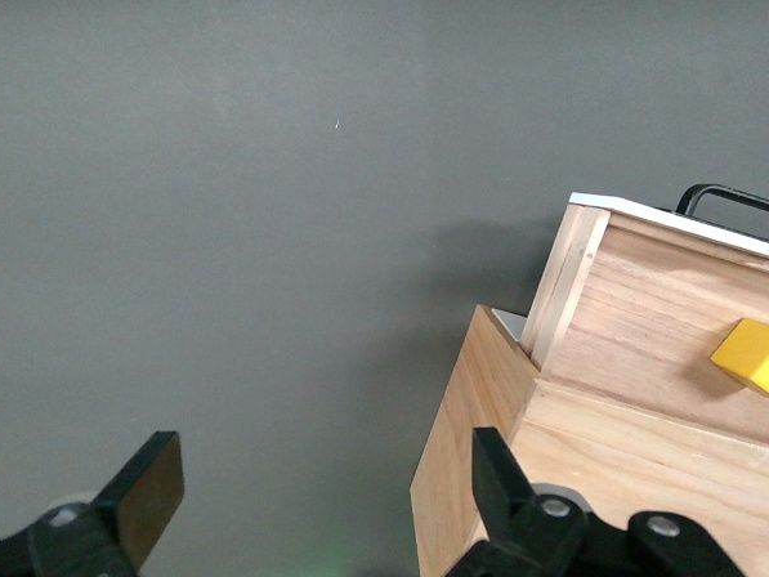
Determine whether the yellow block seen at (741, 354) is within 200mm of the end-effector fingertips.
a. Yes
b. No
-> b
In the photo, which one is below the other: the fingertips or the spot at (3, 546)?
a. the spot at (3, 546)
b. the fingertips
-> a
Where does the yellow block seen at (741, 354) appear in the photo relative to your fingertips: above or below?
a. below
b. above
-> b
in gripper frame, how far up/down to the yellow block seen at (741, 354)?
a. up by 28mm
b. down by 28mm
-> b
